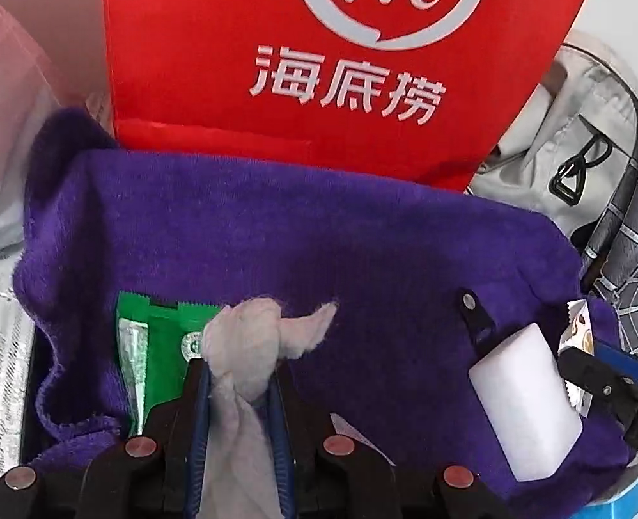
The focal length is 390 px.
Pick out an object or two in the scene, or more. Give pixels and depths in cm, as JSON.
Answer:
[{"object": "white block", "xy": [525, 403], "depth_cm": 18.3}, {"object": "green sachet", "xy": [160, 358], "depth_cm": 15.2}, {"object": "crumpled grey-white wipe", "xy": [243, 352], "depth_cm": 10.6}, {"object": "purple towel", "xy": [307, 243], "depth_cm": 21.7}]

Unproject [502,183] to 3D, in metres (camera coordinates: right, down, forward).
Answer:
(0.149, -0.060, 0.287)

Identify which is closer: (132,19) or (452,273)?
(132,19)

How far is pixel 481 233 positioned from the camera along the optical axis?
261mm

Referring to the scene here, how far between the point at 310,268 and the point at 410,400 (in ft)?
0.293

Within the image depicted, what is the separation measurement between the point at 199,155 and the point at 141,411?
0.414 ft

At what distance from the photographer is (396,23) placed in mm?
147

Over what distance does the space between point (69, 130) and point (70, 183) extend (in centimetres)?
2.9

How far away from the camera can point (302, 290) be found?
0.206 m

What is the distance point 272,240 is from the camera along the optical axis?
20.9cm

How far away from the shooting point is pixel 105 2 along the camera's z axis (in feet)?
0.382

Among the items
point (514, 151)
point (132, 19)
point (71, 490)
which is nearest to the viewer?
point (71, 490)

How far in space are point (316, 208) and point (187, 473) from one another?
169 mm

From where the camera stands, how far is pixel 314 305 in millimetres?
204

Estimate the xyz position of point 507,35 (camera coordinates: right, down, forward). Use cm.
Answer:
(9.9, -10.8, 15.6)

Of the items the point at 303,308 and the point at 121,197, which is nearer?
the point at 121,197

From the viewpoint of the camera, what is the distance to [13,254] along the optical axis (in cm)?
16.1

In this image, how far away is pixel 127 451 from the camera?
64 mm
